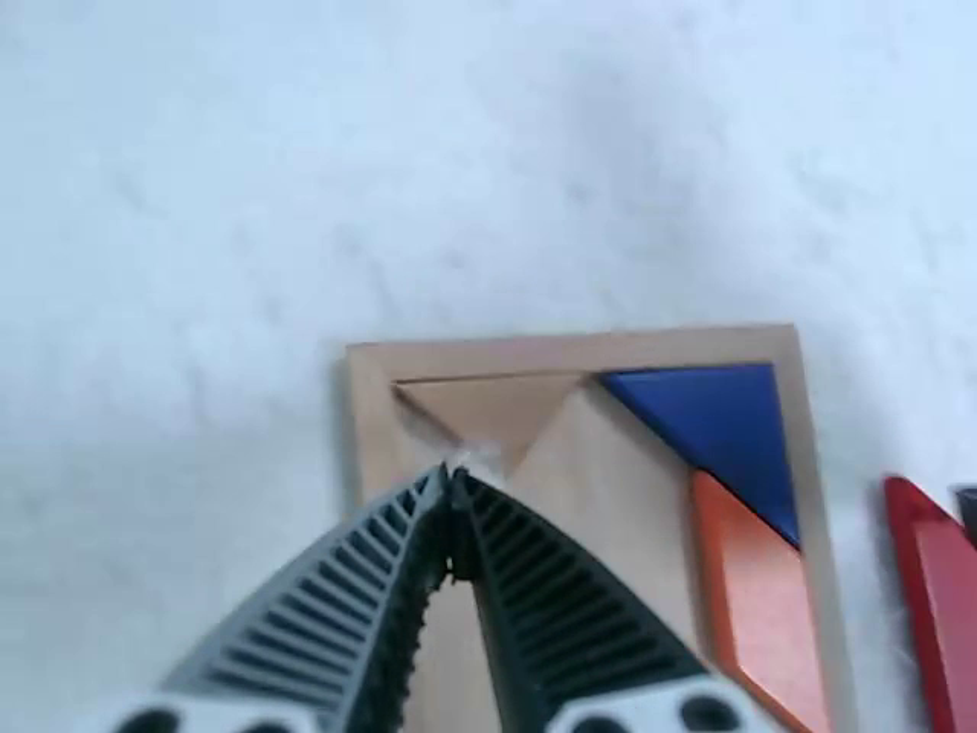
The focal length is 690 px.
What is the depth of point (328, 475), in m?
0.17
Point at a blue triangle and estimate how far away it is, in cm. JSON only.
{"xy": [710, 429], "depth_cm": 17.8}
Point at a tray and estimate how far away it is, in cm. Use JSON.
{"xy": [364, 414], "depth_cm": 16.3}
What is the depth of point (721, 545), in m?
0.17
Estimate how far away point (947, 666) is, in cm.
18.4
